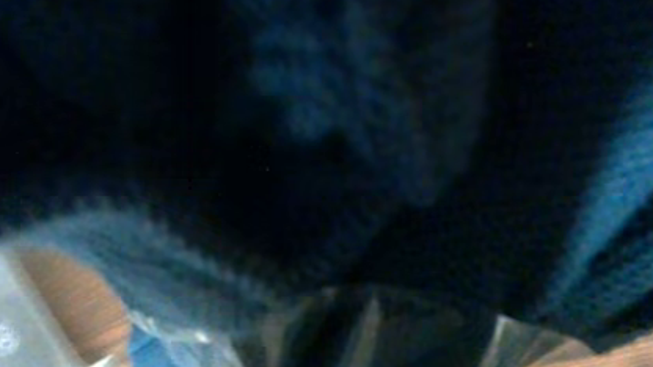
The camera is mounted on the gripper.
Prompt: Tell me the distance from the camera to the spot at (569, 170). Answer in a sentence.
Response: The spot at (569, 170) has a depth from the camera of 10.2 centimeters.

Prompt: Where along the depth axis is the spot at (564, 156), counting from the camera? Answer in a sentence.
Response: From where the picture was taken, the spot at (564, 156) is about 10.1 centimeters away.

Prompt: please estimate depth for the spot at (548, 165)
Answer in a sentence.
Response: The image puts the spot at (548, 165) at a depth of 10.2 centimeters.

Prompt: The spot at (35, 316) is how far from the spot at (344, 366)? Answer in a sentence.
Response: The segment joining the spot at (344, 366) and the spot at (35, 316) has a length of 25.4 centimeters.

Prompt: Pick the nearer of the spot at (507, 192) and the spot at (35, 316). Answer in a sentence.
Response: Comparing the spot at (507, 192) and the spot at (35, 316), the smaller distance from the camera belongs to the spot at (507, 192).

